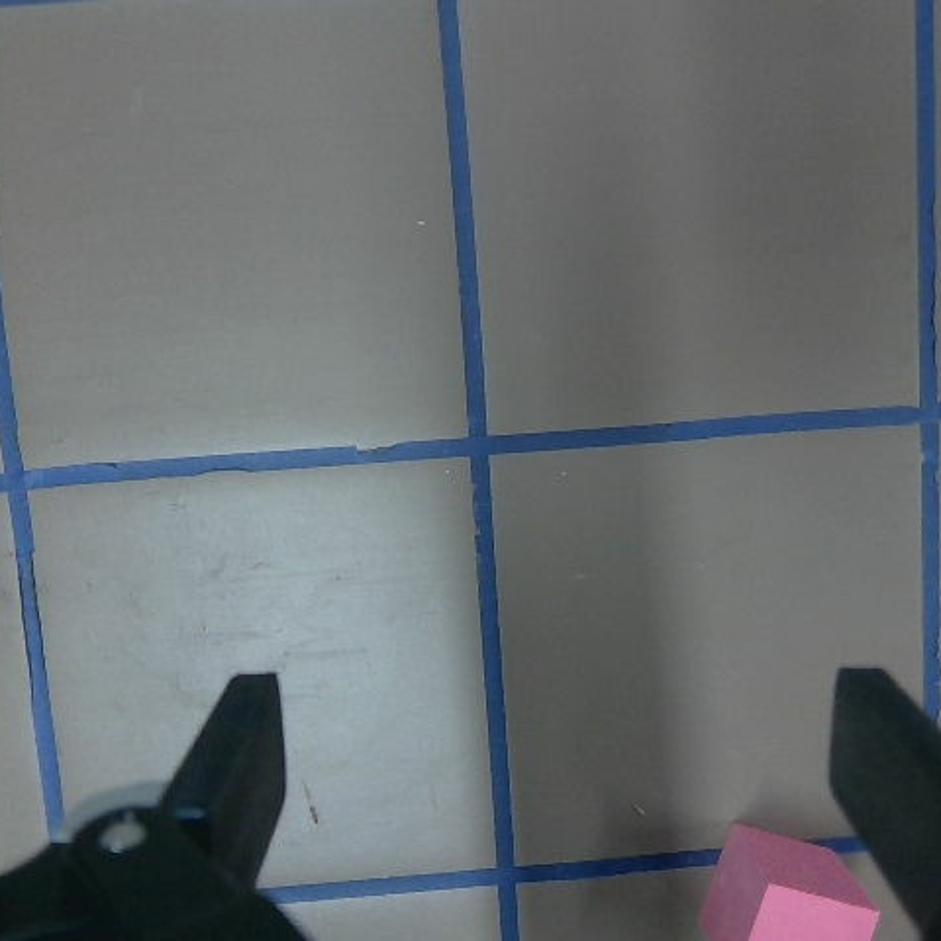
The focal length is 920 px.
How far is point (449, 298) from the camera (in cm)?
46.6
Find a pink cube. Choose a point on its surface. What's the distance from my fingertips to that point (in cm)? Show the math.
Where the fingertips would meet: pixel (556, 689), depth: about 15.9 cm
Pink cube: pixel (777, 891), depth: about 44.3 cm
Ahead = object depth - fingertip depth = 44.3 - 15.9 = 28.4 cm
Right of the fingertips: about 12.7 cm
Down from the fingertips: about 16.6 cm
Straight-line distance = sqrt(ahead^2 + right^2 + down^2) = sqrt(28.4^2 + 12.7^2 + 16.6^2) = 35.3 cm
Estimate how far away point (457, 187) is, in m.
0.461
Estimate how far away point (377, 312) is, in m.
0.466
